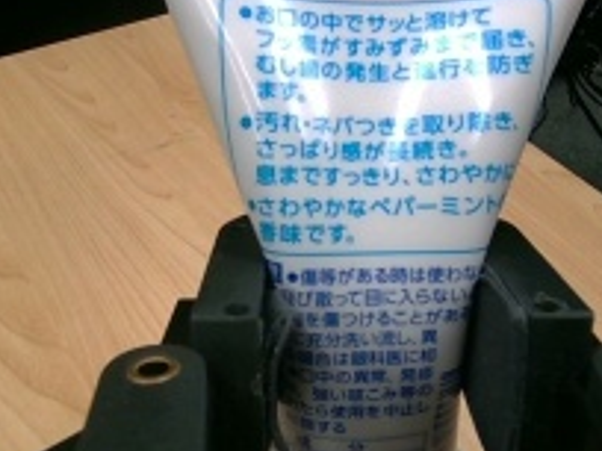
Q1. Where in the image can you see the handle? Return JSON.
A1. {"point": null}

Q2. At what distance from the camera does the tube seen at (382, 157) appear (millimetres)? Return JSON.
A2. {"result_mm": 79}

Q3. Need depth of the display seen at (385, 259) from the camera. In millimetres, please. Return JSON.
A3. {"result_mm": null}

